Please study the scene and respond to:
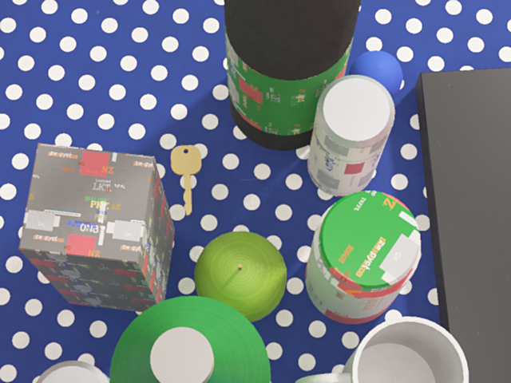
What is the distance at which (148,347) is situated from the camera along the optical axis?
22.20 inches

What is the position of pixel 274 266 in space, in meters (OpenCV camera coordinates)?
(0.014, 0.055, 0.799)

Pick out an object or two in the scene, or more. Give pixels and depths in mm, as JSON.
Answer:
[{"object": "jar", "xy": [362, 256], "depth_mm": 714}, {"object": "can", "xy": [349, 134], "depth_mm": 743}]

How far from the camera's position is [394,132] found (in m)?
0.885

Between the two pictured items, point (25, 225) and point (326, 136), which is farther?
point (326, 136)

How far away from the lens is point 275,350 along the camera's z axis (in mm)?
838

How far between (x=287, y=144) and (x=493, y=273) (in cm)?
18.6

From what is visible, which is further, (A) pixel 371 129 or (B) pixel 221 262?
(B) pixel 221 262

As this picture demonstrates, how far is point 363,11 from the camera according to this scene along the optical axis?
2.994ft

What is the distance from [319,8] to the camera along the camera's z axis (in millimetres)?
645

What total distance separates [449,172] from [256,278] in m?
0.175

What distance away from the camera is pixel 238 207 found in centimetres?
86.8

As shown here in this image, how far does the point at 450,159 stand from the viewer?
0.846m

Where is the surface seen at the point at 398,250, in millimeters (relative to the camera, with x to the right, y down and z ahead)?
(93, 38, 715)

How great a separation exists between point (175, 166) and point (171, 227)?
0.063 metres

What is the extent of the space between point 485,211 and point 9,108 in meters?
0.386

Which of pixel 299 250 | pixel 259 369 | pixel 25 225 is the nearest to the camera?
pixel 259 369

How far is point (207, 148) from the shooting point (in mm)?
880
